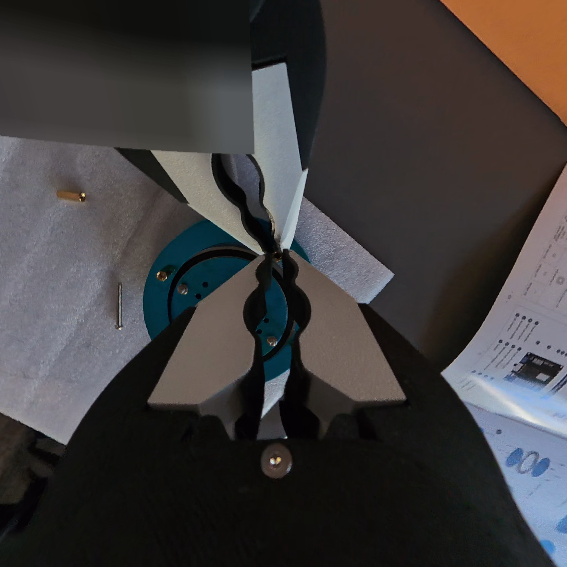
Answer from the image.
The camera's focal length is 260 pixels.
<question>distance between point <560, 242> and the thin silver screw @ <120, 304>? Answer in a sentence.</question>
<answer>Measured point to point, point <560, 242> and the thin silver screw @ <120, 304> are 33.3 centimetres apart.</answer>
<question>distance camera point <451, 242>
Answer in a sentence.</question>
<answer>Along the camera's viewing axis, point <451, 242> is 20.0 centimetres out.</answer>
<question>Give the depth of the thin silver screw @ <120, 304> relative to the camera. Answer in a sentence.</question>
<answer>The range from the camera to the thin silver screw @ <120, 304> is 20.0 centimetres.</answer>
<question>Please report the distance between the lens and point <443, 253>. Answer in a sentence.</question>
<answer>The range from the camera to point <443, 253> is 20.3 centimetres.</answer>
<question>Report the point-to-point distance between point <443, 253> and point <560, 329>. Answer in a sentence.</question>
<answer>The vector from point <443, 253> to point <560, 329> has a length of 10.9 centimetres.</answer>
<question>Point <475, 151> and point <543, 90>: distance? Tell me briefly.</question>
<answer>Straight-line distance, point <475, 151> to point <543, 90>: 4.6 centimetres.</answer>
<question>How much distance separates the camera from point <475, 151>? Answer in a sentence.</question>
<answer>The camera sees point <475, 151> at a depth of 18.1 centimetres.</answer>
